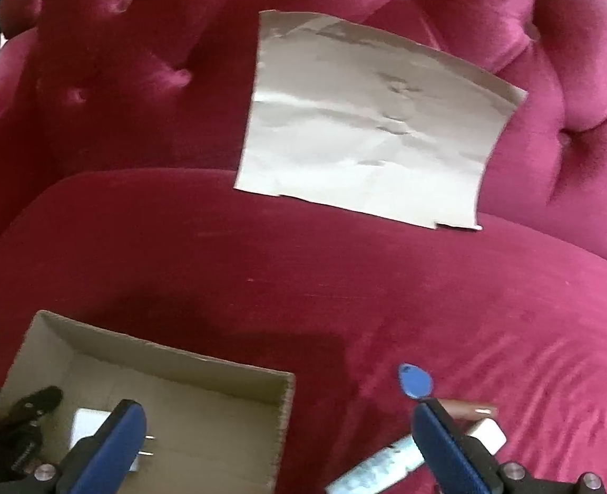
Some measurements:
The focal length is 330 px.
[request] Is pixel [229, 83] nearer to the point the photo was taken from than pixel [72, 287]?
[reply] No
[request] Camera distance of pixel [424, 116], in millimetres? A rough figure will do.
[reply] 356
[request] How far is pixel [185, 117] from me, looking through this camera, in millimetres? A rough figure will do.
[reply] 410
